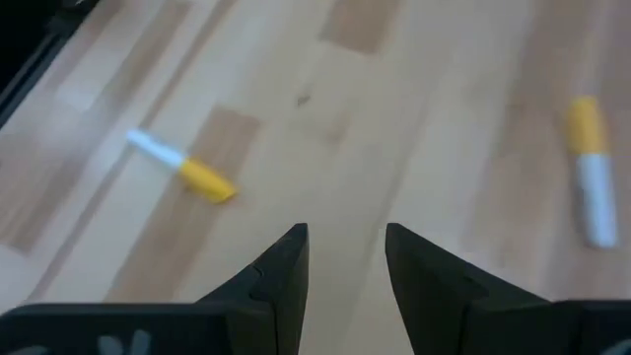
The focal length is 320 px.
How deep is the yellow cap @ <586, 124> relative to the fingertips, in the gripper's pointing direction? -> about 87mm
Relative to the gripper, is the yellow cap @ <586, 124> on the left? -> no
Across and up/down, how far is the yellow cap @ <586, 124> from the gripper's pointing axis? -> right: 145mm, up: 21mm
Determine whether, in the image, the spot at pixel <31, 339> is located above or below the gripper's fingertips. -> below
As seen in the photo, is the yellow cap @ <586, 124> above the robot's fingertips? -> yes
